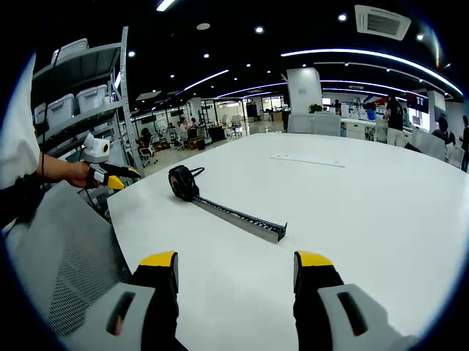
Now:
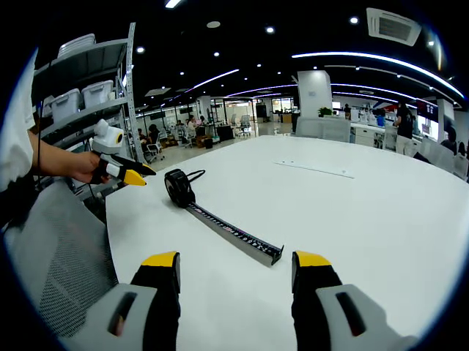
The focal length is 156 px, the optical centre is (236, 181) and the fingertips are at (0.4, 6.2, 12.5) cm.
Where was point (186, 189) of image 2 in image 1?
[191, 183]
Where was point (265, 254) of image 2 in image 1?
[271, 231]
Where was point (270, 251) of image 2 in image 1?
[275, 229]
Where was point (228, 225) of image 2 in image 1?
[234, 212]
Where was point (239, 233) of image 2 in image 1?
[246, 218]
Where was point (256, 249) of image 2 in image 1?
[262, 229]
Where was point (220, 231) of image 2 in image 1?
[227, 218]
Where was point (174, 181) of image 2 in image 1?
[178, 176]
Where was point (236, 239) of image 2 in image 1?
[242, 224]
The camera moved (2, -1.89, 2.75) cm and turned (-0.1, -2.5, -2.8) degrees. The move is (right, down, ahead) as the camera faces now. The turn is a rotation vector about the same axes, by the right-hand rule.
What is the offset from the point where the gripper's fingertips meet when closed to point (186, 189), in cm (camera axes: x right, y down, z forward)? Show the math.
Match in image 1: (191, 183)
Lens distortion: too large to triangulate
Depth by eye ≈ 34.6 cm
Right of the camera ≈ -11.6 cm
Down from the camera ≈ 1.8 cm
Offset = (right, down, depth) - fingertips = (-11.6, 1.8, 34.6) - (0.4, 6.2, 12.5) = (-12.0, -4.4, 22.1) cm
Between the fingers? no
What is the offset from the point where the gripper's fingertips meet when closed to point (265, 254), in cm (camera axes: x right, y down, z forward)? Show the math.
Match in image 1: (271, 231)
Lens distortion: too large to triangulate
Depth by eye ≈ 19.1 cm
Right of the camera ≈ 3.9 cm
Down from the camera ≈ 9.9 cm
Offset = (right, down, depth) - fingertips = (3.9, 9.9, 19.1) - (0.4, 6.2, 12.5) = (3.5, 3.7, 6.6) cm
Between the fingers? no
